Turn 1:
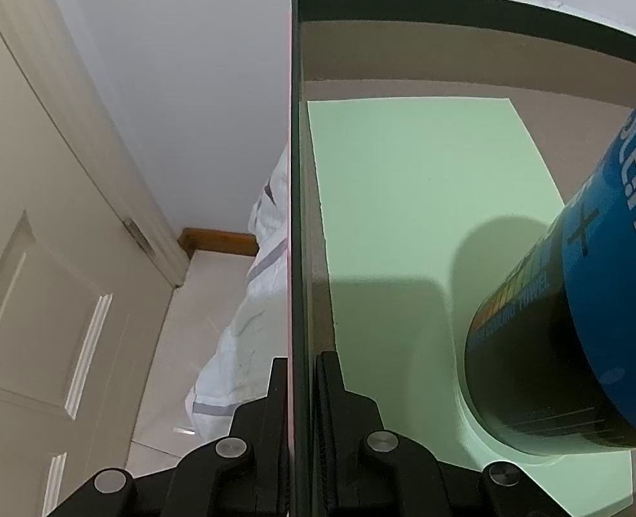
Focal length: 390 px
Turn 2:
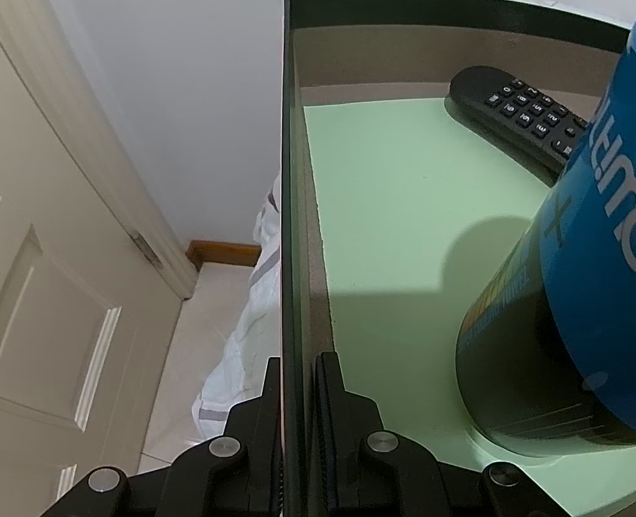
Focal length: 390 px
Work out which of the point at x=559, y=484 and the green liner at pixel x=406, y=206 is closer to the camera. point at x=559, y=484
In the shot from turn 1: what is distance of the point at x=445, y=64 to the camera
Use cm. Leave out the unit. 22.3
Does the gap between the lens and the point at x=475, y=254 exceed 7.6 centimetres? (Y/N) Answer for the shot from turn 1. Y
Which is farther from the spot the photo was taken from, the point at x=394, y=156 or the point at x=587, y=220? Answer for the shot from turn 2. point at x=394, y=156
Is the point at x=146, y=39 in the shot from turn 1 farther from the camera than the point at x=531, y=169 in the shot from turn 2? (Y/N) Y
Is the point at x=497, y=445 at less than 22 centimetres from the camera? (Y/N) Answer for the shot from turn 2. Y
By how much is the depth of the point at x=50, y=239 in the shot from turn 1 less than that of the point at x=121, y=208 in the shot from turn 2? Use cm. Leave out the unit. 19.6
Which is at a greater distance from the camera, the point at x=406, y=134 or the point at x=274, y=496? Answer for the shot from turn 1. point at x=406, y=134
